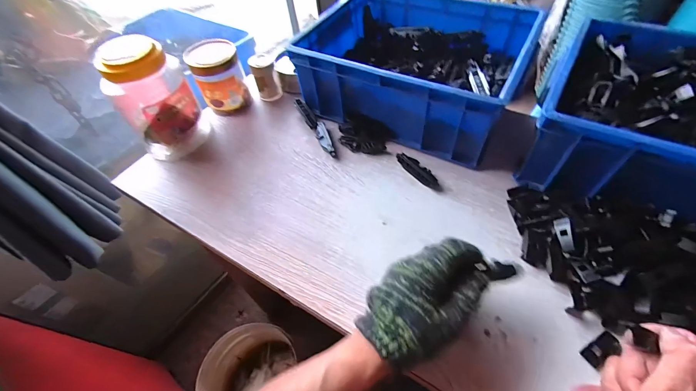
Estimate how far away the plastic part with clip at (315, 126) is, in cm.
54.1
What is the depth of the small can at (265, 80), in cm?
59.8
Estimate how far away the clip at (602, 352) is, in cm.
31.4
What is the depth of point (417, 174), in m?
0.465
